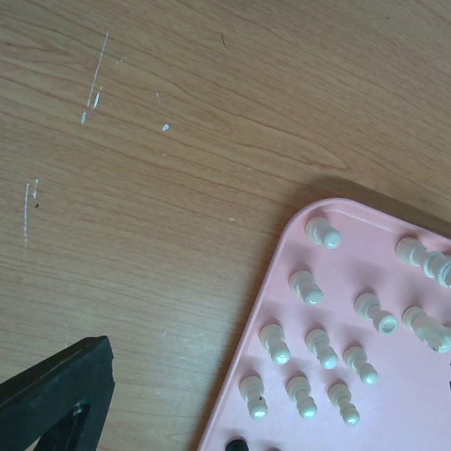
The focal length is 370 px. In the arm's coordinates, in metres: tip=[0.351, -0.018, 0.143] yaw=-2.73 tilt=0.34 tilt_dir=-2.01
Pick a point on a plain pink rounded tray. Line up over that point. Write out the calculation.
Plain pink rounded tray: pixel (408, 410)
Spot straight below the gripper: (227, 240)
Error right in the image ~ 0.132 m
Error up in the image ~ -0.144 m
Image right, in the arm's axes = (cos(yaw), sin(yaw)) = (cos(-2.73), sin(-2.73)) = (-0.916, -0.400)
Image up, in the arm's axes = (-sin(yaw), cos(yaw)) = (0.400, -0.916)
Move = error right * image right + error up * image up = 0.132 * (-0.916, -0.400) + (-0.144) * (0.400, -0.916) = (-0.179, 0.079) m
Goal = tip + move = (0.351, -0.018) + (-0.179, 0.079) = (0.172, 0.061) m
Length of the move = sqrt((-0.179)**2 + 0.079**2) = 0.196 m
Lined up already (within 0.02 m)? 0.196 >= 0.02, so no
